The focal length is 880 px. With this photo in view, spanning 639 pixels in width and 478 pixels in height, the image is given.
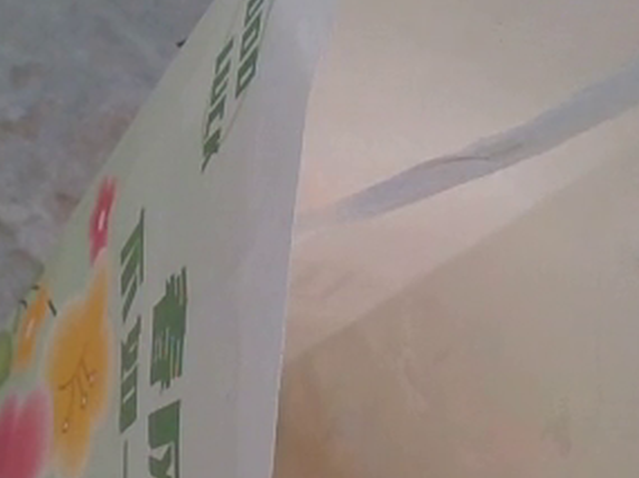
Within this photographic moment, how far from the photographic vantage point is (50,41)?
42.3 cm

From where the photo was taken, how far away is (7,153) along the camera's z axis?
0.384 metres

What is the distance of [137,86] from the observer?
441mm

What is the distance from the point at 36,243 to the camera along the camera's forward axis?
373 millimetres

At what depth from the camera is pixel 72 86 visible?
0.419 meters
